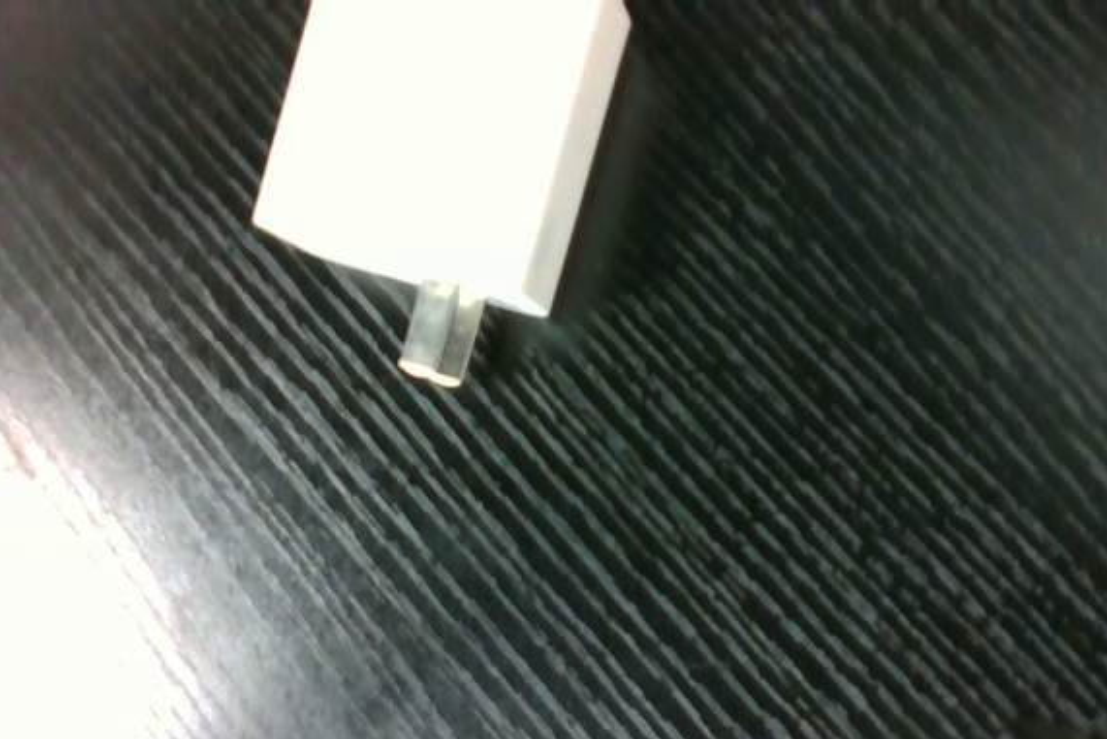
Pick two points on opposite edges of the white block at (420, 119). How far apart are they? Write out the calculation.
Physical span ≈ 4.9 cm
Edges: (289, 83), (590, 167)
Span in the image = √((590 − 289)² + (167 − 83)²) = 313 px
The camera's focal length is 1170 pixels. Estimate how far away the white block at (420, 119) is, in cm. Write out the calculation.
Depth = focal length × physical span / span in the image = 1170 × 4.9 / 313 = 18.3 cm
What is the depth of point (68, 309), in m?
0.214
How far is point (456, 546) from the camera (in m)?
0.198
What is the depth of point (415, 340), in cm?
18.2
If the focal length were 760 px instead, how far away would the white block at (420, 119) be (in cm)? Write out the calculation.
Depth = focal length × physical span / span in the image = 760 × 4.9 / 313 = 11.9 cm
